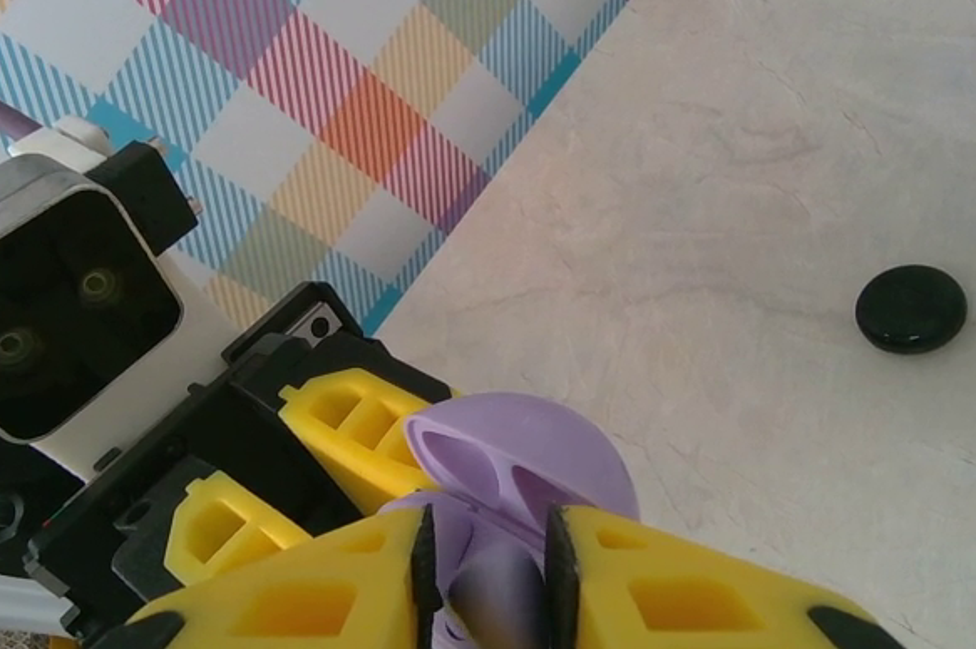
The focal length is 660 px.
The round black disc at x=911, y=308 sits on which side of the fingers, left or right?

right

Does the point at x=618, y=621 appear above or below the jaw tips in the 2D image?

below

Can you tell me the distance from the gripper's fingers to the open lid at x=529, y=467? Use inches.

0.5 in

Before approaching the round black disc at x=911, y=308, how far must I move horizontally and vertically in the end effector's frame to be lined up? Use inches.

right by 8.6 in and down by 3.2 in

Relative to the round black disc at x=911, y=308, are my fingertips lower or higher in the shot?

lower

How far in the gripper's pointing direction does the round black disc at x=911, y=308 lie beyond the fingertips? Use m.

0.228 m

